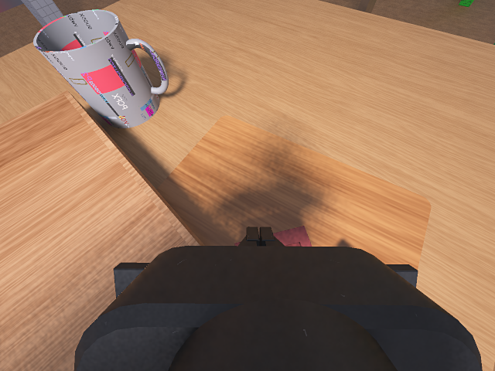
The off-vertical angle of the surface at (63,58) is 0°.
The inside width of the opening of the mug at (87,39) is 0.090 m.
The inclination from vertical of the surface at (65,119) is 0°.
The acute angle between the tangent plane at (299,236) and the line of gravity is 90°.
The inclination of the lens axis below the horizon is 62°.
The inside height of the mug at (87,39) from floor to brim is 0.105 m.
